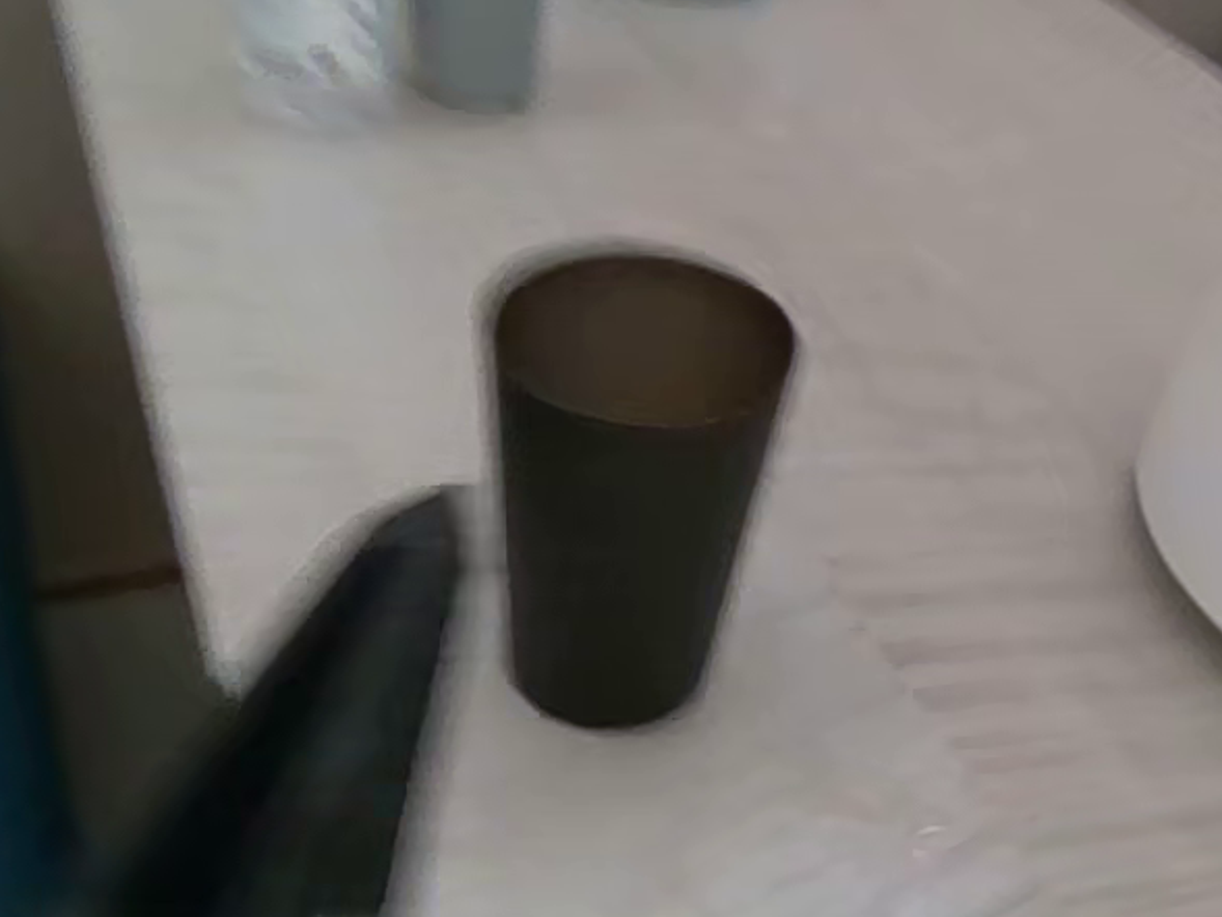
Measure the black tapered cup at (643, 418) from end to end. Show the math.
Real span: about 12.6 cm
Opposite edges: (643, 252), (643, 723)
Span in the image = 723 - 252 = 471 px
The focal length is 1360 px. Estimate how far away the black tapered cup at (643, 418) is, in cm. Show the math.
Depth = focal length * real span / span in the image = 1360 * 12.6 / 471 = 36.4 cm
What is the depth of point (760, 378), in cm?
33.8
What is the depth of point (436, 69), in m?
0.638
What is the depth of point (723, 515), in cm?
32.9
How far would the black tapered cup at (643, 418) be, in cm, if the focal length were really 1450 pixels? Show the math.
Depth = focal length * real span / span in the image = 1450 * 12.6 / 471 = 38.8 cm
